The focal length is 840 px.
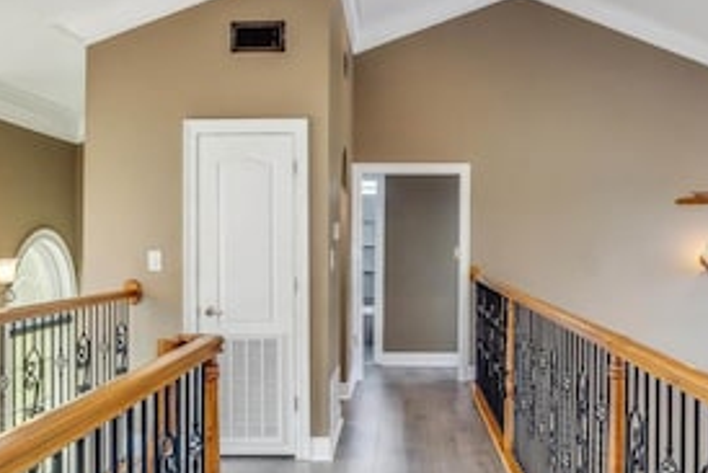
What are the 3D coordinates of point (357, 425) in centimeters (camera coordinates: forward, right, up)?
(608, 4, -135)

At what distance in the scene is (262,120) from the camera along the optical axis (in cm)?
526

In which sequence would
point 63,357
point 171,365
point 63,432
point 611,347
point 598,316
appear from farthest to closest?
point 598,316 → point 63,357 → point 611,347 → point 171,365 → point 63,432

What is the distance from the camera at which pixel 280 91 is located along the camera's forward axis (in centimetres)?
526

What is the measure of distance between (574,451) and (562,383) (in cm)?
41

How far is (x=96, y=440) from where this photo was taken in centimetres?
171

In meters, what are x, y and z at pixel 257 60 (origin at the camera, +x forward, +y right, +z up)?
(5.30, -0.59, 1.10)

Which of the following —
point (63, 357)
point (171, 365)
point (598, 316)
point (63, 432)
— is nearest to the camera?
point (63, 432)

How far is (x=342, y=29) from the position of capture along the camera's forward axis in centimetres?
616

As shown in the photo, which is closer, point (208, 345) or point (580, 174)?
point (208, 345)

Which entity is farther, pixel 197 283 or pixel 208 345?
pixel 197 283

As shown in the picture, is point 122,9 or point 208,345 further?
point 122,9

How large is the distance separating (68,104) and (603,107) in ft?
15.7

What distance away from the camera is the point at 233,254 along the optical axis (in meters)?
5.30

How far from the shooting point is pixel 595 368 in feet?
10.1

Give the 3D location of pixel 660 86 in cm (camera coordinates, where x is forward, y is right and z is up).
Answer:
(762, 284, 138)

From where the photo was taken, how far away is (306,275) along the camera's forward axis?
5.24m

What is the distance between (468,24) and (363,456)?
4.32m

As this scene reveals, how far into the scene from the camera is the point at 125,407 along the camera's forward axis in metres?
1.78

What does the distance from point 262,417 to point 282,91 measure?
2.00 m

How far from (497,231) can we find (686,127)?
1978 mm

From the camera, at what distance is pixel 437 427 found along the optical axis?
232 inches

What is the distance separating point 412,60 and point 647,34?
85.5 inches
